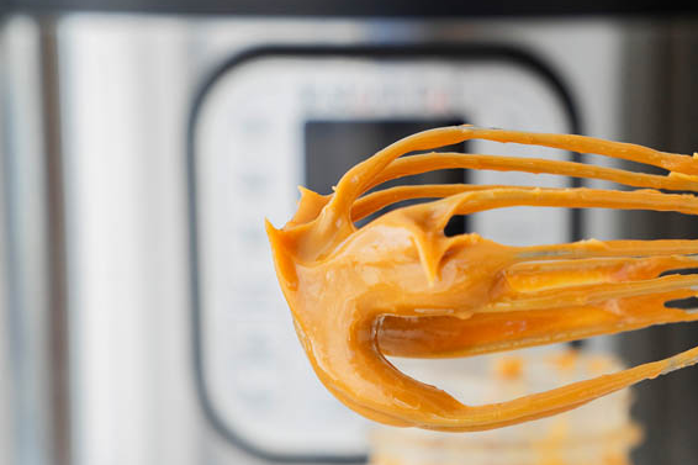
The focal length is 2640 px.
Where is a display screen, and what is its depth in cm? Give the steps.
Pixel: (365, 142)
Edge pixels: (305, 144), (461, 148)
Apparent span = √((461 − 305)² + (148 − 144)²) = 156 px
Actual span ≈ 5.4 cm
Depth = focal length × actual span ÷ apparent span = 2640 × 5.4 ÷ 156 = 91.4 cm
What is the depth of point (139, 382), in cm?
94.6
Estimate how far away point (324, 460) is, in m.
0.93
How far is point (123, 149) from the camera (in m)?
0.93
